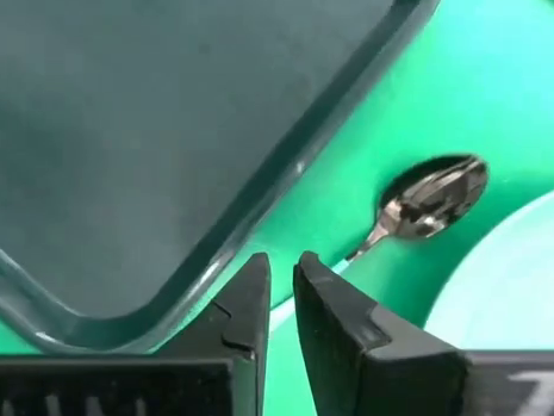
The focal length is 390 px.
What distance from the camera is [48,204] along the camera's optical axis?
0.243m

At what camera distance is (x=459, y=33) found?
0.243m

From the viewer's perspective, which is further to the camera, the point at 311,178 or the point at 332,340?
the point at 311,178

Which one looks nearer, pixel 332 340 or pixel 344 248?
pixel 332 340

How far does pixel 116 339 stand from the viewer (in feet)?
0.768

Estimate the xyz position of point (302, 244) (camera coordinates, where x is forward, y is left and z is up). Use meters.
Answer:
(0.244, -0.015, -0.023)

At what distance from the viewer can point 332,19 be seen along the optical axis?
0.241m

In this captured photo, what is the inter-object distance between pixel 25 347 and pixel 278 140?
0.216 m

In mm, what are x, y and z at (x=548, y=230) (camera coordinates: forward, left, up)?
(229, -155, -13)

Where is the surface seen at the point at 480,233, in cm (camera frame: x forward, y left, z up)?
(24.3, -12.4, -1.5)

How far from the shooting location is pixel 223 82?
24.2 cm

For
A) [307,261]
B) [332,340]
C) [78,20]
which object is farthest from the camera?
[78,20]

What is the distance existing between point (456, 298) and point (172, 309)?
16.2 cm

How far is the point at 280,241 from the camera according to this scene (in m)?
0.244

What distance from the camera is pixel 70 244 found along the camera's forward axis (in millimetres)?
243

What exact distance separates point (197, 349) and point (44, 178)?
23.7 centimetres

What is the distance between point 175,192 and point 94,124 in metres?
0.070

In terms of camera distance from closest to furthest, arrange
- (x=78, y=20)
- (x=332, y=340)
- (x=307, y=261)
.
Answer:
(x=332, y=340) < (x=307, y=261) < (x=78, y=20)

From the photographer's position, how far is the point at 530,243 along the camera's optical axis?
0.231m

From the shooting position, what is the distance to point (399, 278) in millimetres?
244

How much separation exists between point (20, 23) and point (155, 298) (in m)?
0.202

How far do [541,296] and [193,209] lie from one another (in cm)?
21.7
